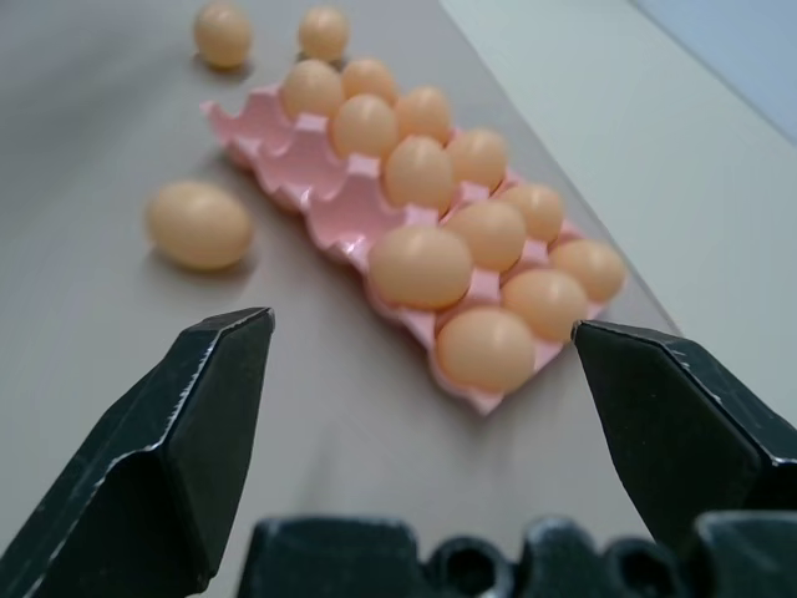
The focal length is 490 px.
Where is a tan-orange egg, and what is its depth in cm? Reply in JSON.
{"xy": [419, 264], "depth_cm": 21.3}
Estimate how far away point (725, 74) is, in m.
0.625
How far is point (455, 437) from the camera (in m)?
0.215
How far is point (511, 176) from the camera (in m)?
0.304
